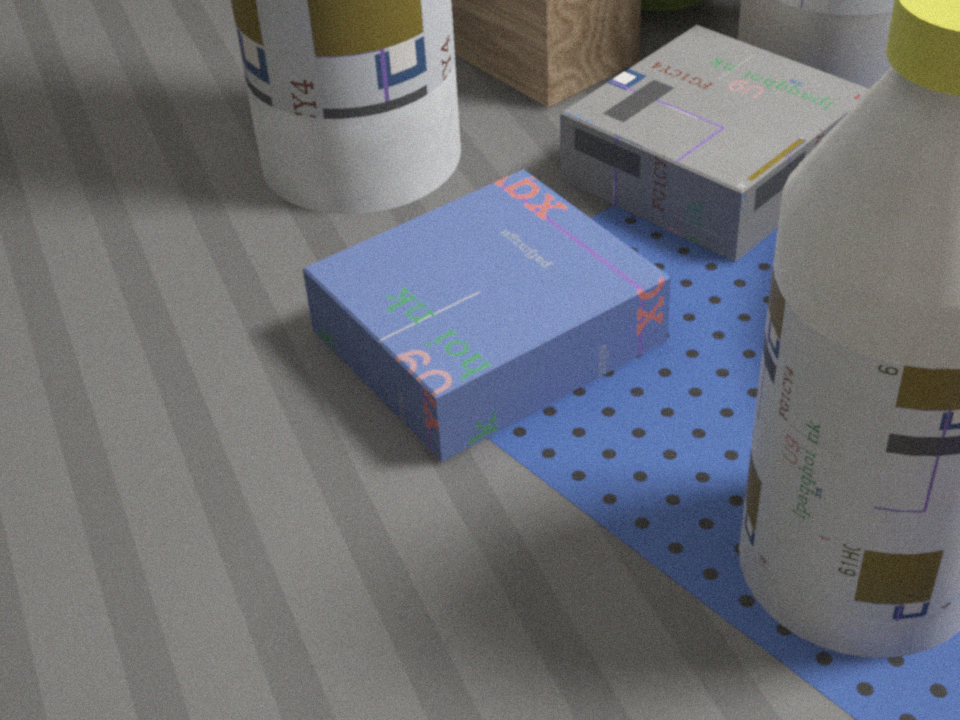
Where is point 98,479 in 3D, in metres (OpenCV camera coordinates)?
(-0.112, 0.035, 0.404)

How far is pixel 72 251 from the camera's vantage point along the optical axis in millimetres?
488

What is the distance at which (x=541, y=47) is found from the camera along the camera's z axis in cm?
52.6

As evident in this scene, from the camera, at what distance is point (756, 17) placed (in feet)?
1.744

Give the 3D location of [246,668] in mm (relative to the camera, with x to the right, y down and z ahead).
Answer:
(-60, 79, 351)

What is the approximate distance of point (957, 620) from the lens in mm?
344

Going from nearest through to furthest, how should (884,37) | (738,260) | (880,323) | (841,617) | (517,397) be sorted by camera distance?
(880,323)
(841,617)
(517,397)
(738,260)
(884,37)

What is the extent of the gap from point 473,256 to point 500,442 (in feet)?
0.203

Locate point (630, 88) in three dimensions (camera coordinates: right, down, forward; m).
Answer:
(0.054, -0.098, 0.495)

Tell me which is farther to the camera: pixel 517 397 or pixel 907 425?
pixel 517 397

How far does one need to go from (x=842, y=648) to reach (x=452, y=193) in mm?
230

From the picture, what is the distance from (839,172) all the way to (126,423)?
237mm

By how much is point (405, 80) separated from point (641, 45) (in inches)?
5.81

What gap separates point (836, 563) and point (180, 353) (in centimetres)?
22.2

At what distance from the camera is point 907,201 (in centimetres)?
26.7

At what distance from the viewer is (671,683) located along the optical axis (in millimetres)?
342

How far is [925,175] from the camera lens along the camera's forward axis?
0.869ft

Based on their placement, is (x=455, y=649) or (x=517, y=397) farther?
(x=517, y=397)

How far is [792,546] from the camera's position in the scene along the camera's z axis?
33.3cm

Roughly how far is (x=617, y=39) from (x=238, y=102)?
0.155 meters

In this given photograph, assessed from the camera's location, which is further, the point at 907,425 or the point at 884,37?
the point at 884,37

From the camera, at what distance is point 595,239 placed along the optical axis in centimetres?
43.3

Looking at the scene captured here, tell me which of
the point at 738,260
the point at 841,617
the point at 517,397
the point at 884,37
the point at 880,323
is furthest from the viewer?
the point at 884,37
